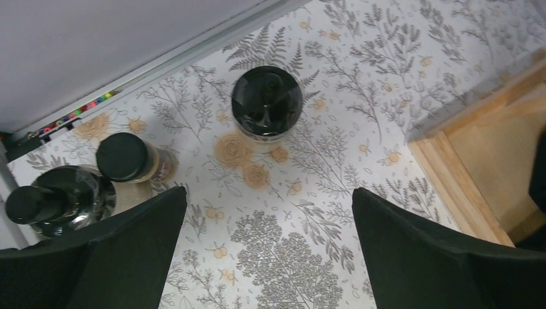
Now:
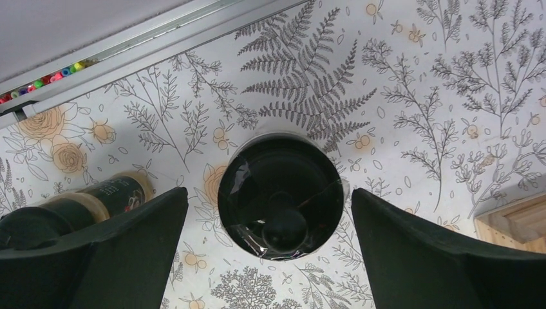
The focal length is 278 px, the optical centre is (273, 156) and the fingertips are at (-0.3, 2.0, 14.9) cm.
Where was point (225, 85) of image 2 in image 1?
[220, 81]
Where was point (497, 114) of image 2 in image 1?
[398, 74]
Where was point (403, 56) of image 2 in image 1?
[330, 48]
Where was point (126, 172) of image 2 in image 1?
[156, 149]
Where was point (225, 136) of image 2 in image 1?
[225, 114]
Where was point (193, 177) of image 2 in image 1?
[205, 147]
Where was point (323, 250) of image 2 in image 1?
[309, 186]
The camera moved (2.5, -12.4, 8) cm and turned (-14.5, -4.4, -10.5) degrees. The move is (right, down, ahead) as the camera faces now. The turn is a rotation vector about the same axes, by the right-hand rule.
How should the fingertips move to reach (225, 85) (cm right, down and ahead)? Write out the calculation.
In image 1: (220, 81)
Lens distortion: small
Corrected for the turn = (220, 81) rotated by (14.5, 4.4, 10.5) degrees = (260, -8)
Shift in y = -8 − 85 = -93 px
Pixels from centre = -8 − 156 = -164 px
Depth = (focal length × move down − pixels from centre × move ahead) ÷ shift = (278 × (-12.4) − (-164) × 8) ÷ (-93) = (-3447.2 − (-1312)) ÷ (-93) = -2135.2 ÷ (-93) = 23.0 cm
Right of the camera = (x − centre x) × depth ÷ focal length = (225 − 273) × 23.0 ÷ 278 = -4.0 cm
Down from the camera = (y − centre y) × depth ÷ focal length = (85 − 156) × 23.0 ÷ 278 = -5.9 cm
Offset = (right, down, depth) − fingertips = (-4.0, -5.9, 23.0) − (-0.3, 2.0, 14.9) = (-3.7, -7.9, 8.1) cm
Between the fingers? no
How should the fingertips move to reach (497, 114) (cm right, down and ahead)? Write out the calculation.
In image 1: (398, 74)
Lens distortion: small
Corrected for the turn = (398, 74) rotated by (14.5, 4.4, 10.5) degrees = (462, 16)
Shift in y = 16 − 114 = -98 px
Pixels from centre = 16 − 156 = -140 px
Depth = (focal length × move down − pixels from centre × move ahead) ÷ shift = (278 × (-12.4) − (-140) × 8) ÷ (-98) = (-3447.2 − (-1120)) ÷ (-98) = -2327.2 ÷ (-98) = 23.7 cm
Right of the camera ≈ 19.3 cm
Down from the camera ≈ -3.6 cm
Offset = (right, down, depth) − fingertips = (19.3, -3.6, 23.7) − (-0.3, 2.0, 14.9) = (19.6, -5.6, 8.8) cm
Between the fingers? no
